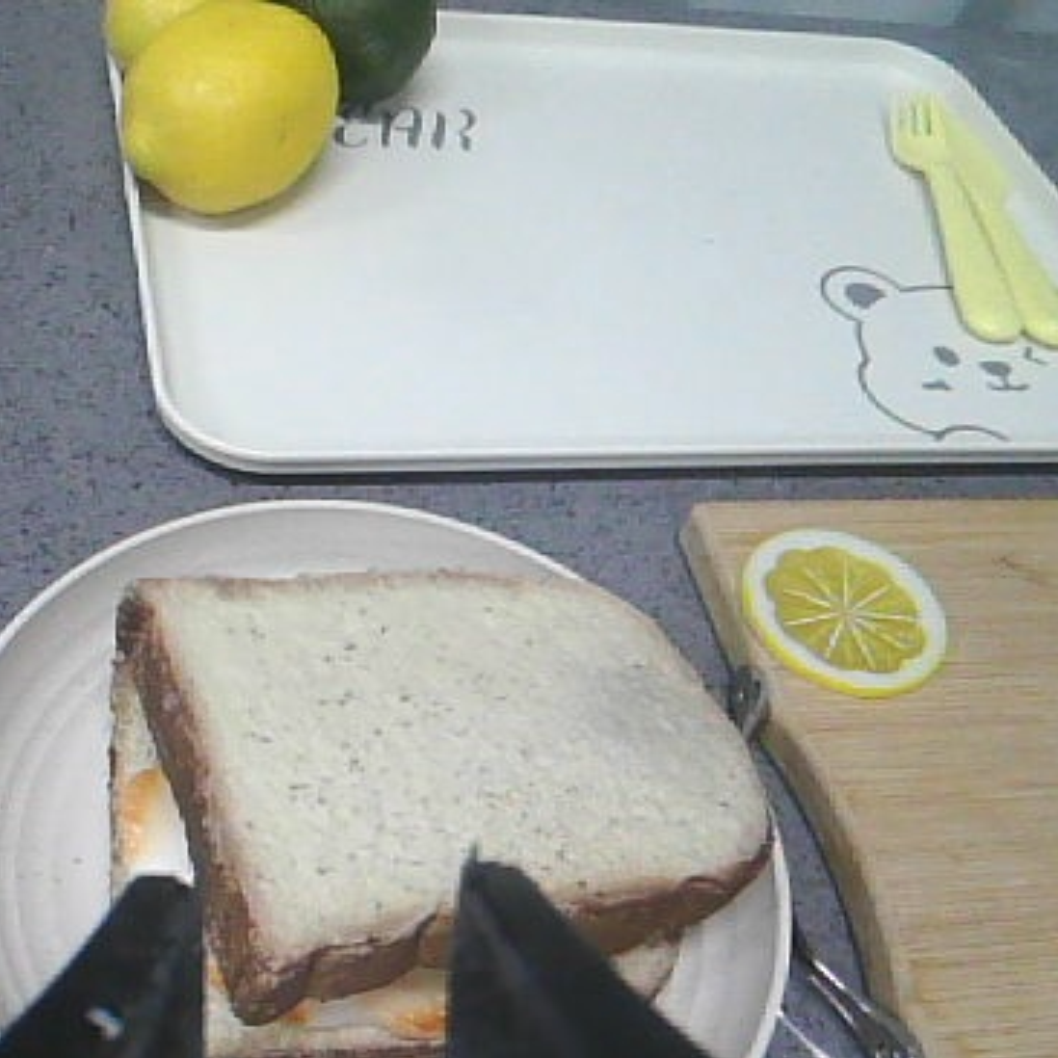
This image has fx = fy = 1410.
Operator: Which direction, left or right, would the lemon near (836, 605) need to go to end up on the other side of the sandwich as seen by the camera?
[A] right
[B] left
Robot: B
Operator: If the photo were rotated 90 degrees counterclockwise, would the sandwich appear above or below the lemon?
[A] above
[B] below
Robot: B
